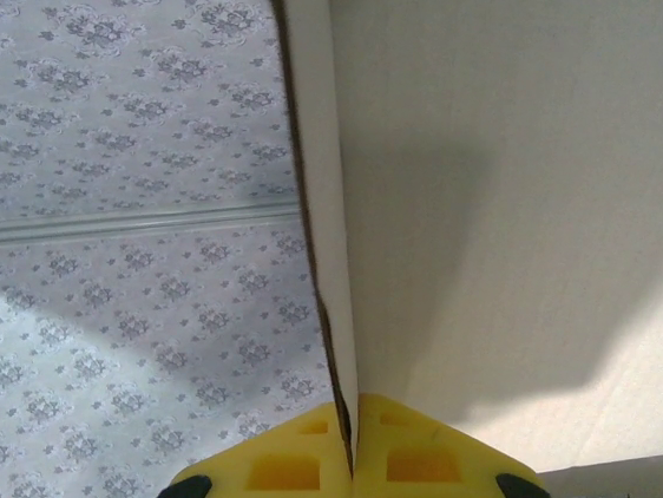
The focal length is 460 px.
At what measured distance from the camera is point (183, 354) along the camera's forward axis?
2.388 ft

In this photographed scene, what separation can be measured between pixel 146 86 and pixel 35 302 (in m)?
0.462

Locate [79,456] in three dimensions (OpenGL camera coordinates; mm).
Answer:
(-369, -304, -682)

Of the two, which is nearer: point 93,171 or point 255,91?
point 255,91

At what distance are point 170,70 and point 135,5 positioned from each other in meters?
0.083

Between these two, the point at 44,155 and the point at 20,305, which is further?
the point at 20,305

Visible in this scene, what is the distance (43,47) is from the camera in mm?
472

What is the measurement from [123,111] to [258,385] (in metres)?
0.423

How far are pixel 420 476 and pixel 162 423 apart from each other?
27.95 inches

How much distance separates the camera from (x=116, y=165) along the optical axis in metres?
0.673

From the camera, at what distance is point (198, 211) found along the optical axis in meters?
0.801

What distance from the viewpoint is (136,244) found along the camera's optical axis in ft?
2.637

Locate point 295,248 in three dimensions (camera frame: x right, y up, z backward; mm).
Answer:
(-60, 1, -782)

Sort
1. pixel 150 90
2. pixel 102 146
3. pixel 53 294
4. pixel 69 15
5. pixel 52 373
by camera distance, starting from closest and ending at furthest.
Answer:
pixel 69 15
pixel 150 90
pixel 102 146
pixel 52 373
pixel 53 294

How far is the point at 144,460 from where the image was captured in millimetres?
673

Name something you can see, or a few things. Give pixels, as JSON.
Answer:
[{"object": "paper box", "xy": [325, 228]}]

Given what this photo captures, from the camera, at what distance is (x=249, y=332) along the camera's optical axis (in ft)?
2.409

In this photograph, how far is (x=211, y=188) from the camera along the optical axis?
0.751m
